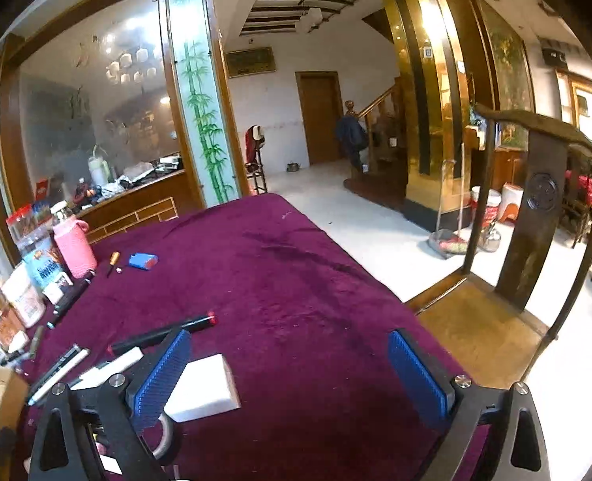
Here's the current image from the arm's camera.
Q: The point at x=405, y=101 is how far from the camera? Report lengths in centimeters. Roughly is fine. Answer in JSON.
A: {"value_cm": 170}
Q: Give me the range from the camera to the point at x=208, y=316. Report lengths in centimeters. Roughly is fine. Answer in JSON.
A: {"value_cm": 25}
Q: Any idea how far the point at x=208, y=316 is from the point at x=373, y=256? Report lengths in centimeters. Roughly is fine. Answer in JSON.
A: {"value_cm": 162}
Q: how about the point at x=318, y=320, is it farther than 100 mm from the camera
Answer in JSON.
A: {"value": true}
